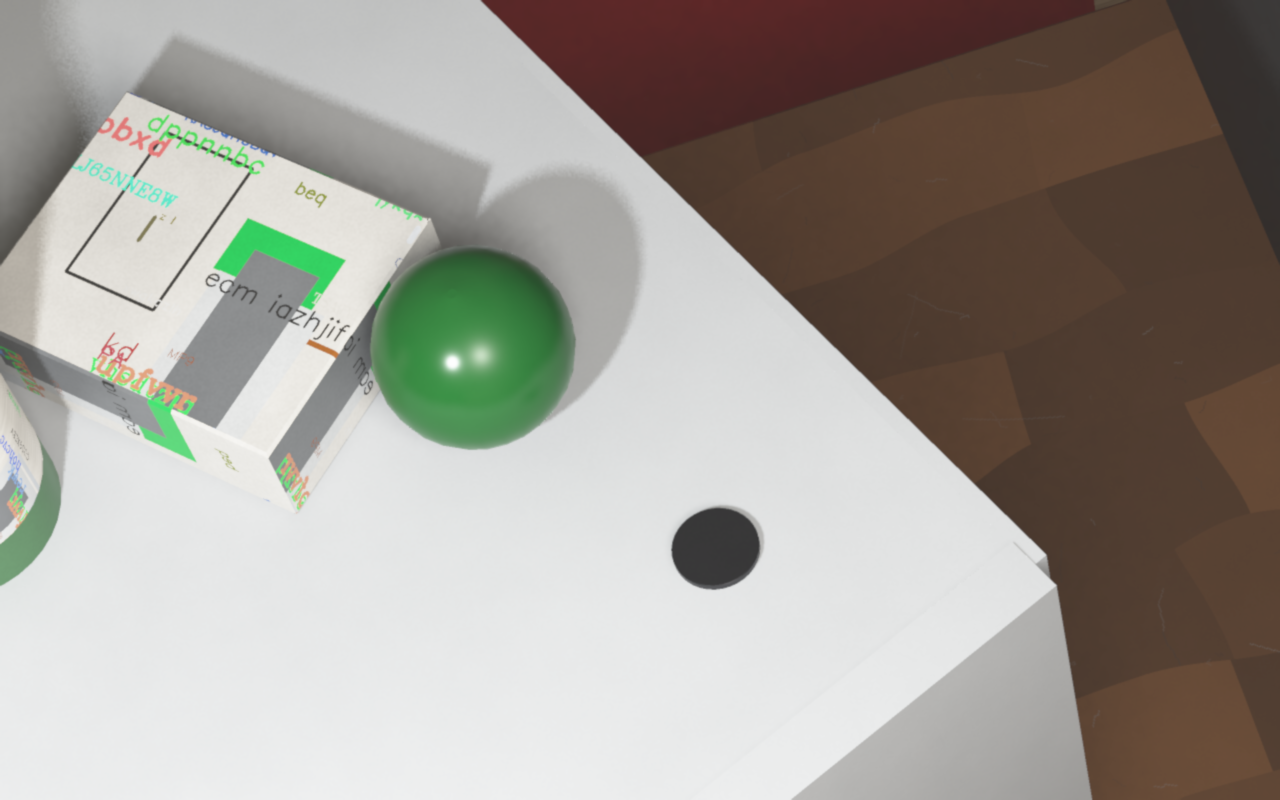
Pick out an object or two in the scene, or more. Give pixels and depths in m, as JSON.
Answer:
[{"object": "box", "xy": [206, 298], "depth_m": 0.917}]

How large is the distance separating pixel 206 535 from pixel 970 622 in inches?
7.05

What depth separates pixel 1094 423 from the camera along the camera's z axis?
125.6 cm

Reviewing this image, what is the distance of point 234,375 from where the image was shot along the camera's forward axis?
2.969 ft

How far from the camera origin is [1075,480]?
1.247 metres

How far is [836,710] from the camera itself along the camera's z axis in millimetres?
868

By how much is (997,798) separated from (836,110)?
44.3cm

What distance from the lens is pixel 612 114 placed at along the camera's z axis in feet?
5.357

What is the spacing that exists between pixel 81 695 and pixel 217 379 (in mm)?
78

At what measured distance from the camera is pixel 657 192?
945 millimetres

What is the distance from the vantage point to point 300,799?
0.880m

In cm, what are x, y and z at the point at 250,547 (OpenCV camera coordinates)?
(-9.0, 3.4, 91.4)

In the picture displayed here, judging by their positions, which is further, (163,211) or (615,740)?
(163,211)

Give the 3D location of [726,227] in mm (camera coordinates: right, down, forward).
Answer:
(29, -57, 1316)

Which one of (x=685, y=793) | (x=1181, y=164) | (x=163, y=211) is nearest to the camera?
(x=685, y=793)

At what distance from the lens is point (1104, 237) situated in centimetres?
129.0

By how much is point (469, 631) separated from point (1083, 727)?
0.358 metres

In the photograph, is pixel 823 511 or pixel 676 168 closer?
pixel 823 511
